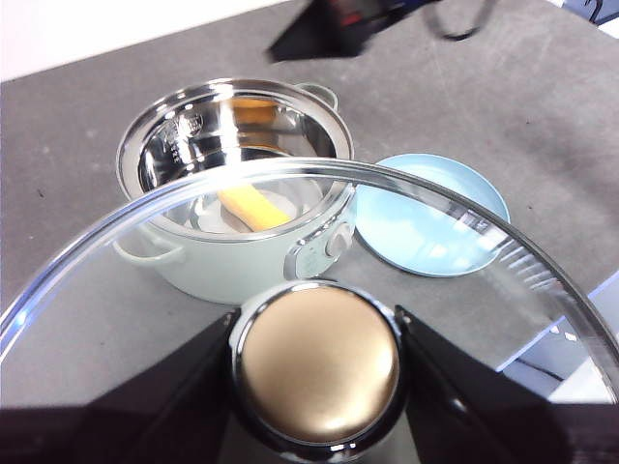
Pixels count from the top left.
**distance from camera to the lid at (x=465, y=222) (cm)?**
Around 17.2 cm.

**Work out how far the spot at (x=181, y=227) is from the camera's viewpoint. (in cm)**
Around 39.0 cm.

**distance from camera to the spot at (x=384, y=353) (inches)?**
About 3.9 in.

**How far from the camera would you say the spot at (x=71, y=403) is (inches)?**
Maybe 16.7 in.

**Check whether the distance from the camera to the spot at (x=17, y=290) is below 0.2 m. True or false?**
false

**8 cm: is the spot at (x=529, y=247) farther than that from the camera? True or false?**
true

